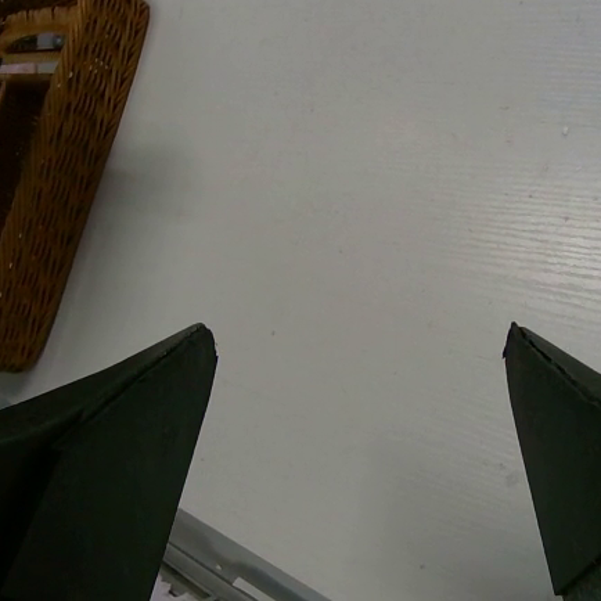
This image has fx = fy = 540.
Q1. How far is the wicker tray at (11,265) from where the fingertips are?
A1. 419 mm

